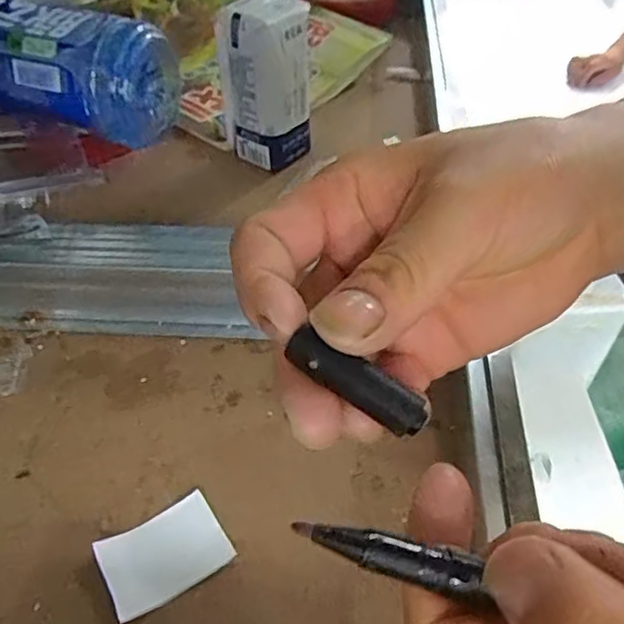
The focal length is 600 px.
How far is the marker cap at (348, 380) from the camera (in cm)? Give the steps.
Endpoints: (290, 338), (425, 426)
Physical size ≈ 4.2 cm
Apparent size = sqrt((425 - 290)^2 + (426 - 338)^2) = 161 px
Distance from the camera = focal length * physical size / apparent size = 600 * 4.2 / 161 = 15.7 cm
